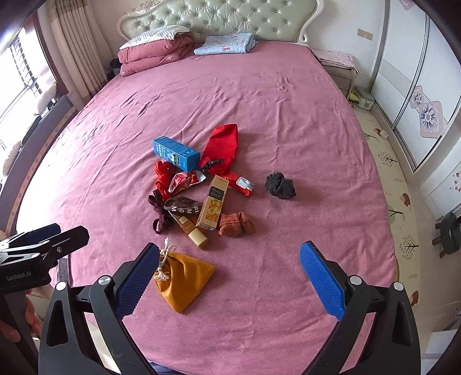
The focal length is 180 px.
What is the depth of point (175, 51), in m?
1.11
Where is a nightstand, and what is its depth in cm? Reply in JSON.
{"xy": [343, 77], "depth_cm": 115.3}
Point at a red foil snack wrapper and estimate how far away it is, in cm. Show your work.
Location: (237, 181)
Edge pixels: (223, 173), (252, 191)
Size in the image = √((252 - 223)² + (191 - 173)²) = 34 px
Actual size ≈ 8.8 cm
Distance = focal length · actual size / size in the image = 180 · 8.8 / 34 = 46.6 cm
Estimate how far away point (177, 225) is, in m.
0.41
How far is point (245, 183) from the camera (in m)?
0.42
